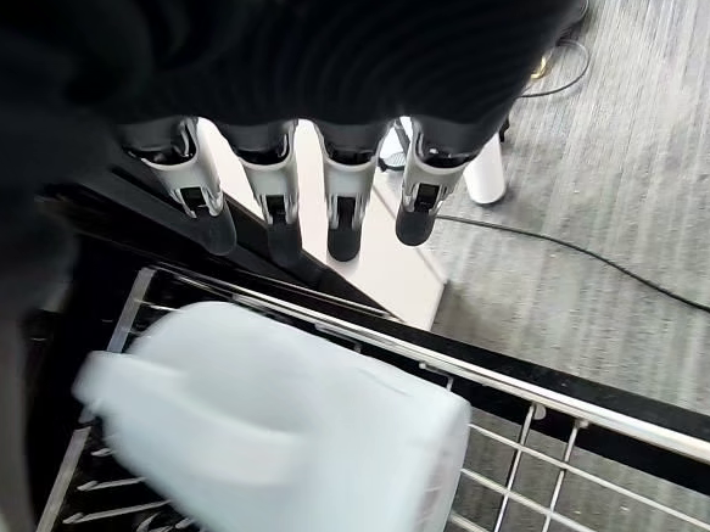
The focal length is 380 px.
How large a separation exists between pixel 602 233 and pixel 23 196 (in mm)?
693

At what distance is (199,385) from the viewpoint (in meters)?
0.082

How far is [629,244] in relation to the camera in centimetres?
58.7

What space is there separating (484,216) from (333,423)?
2.273 feet

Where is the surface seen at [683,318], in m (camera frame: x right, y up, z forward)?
(0.431, -0.070, 0.535)

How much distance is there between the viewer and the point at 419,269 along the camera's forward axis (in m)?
0.574

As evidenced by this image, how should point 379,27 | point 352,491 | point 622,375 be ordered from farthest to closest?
point 622,375
point 352,491
point 379,27

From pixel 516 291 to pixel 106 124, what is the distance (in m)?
0.662

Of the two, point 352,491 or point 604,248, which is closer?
point 352,491

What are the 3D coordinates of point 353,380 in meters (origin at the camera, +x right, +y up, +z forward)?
(0.000, -0.024, 0.078)

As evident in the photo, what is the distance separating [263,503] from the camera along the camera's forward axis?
6.7 centimetres

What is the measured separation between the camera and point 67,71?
50mm

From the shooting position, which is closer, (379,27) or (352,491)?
(379,27)

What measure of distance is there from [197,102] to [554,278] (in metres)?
0.657

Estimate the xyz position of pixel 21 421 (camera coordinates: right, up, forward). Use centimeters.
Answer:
(-10.0, -4.7, 10.7)

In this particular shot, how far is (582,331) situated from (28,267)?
657 mm

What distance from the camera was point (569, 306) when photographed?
0.604 metres

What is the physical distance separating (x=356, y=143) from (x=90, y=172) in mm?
97

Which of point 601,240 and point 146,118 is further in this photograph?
point 601,240

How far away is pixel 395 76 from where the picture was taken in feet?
0.175

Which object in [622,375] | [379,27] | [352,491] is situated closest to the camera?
[379,27]

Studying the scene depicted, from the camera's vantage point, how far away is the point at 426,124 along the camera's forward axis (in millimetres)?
73

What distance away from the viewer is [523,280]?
0.648 m
